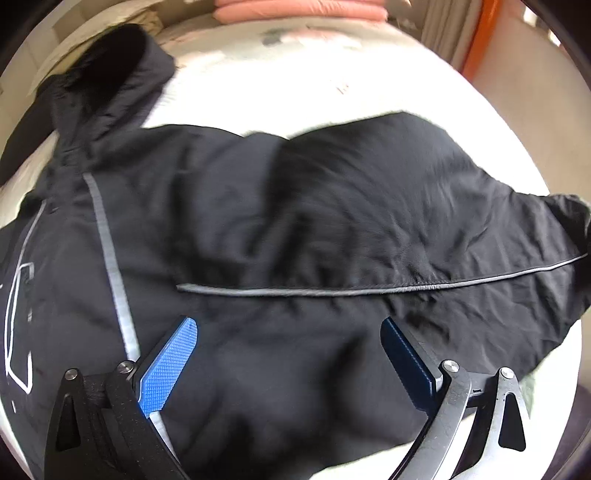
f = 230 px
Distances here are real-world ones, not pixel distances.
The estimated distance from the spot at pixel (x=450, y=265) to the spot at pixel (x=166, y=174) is 22.9 cm.
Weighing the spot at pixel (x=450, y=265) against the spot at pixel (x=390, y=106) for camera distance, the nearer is the spot at pixel (x=450, y=265).
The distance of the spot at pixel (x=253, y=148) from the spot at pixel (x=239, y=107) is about 11.2 cm.
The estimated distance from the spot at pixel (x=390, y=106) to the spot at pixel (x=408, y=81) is 11.6 cm.
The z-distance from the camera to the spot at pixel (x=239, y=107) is 21.7 cm.
